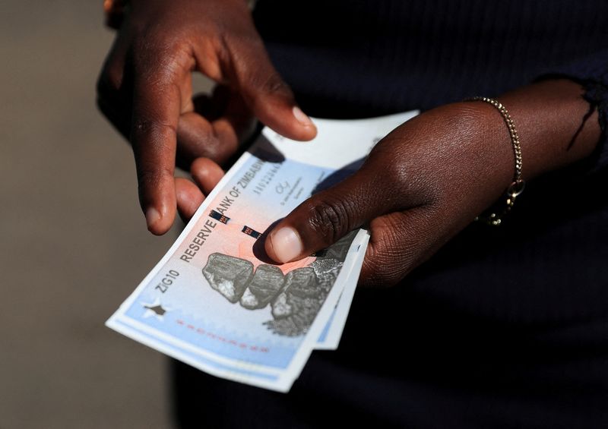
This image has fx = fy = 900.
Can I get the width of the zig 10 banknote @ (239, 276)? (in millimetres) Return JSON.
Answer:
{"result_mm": 76}
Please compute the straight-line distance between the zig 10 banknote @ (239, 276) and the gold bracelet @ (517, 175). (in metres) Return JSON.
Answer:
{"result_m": 0.133}
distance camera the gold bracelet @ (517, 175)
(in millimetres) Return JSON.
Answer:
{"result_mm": 402}
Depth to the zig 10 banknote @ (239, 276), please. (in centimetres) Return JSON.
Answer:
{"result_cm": 37.8}
